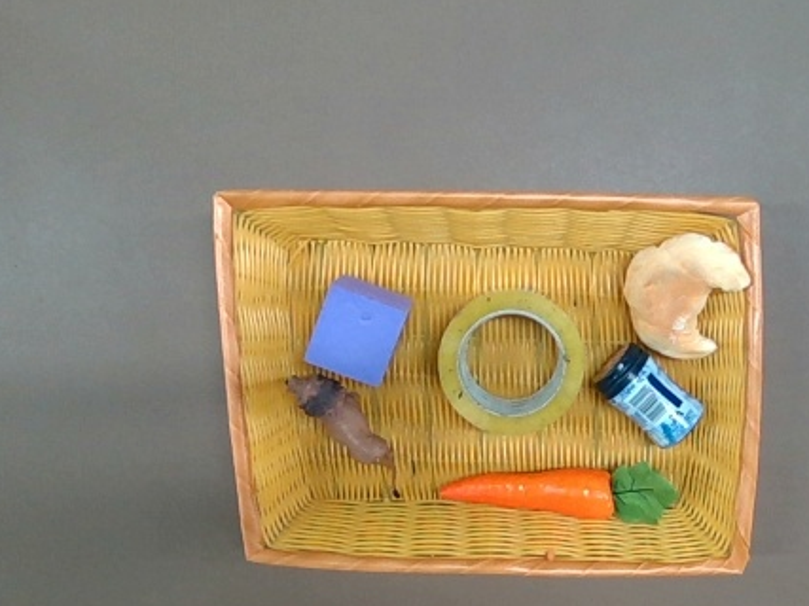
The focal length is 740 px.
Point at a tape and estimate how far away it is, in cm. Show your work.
Position in the image: (495, 413)
Endpoints: (438, 362), (584, 362)
Apparent span = 584 − 438 = 146 px
True span ≈ 11.0 cm
Distance from the camera = focal length × true span / apparent span = 740 × 11.0 / 146 = 55.8 cm
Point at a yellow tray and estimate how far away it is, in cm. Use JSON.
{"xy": [323, 510], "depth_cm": 60.8}
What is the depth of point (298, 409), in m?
0.604
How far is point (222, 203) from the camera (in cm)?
51.5
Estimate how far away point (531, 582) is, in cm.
63.2
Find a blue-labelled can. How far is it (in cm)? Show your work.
Position in the image: (629, 381)
Endpoints: (609, 359), (688, 433)
Apparent span = √((688 − 609)² + (433 − 359)²) = 108 px
True span ≈ 8.4 cm
Distance from the camera = focal length × true span / apparent span = 740 × 8.4 / 108 = 57.6 cm
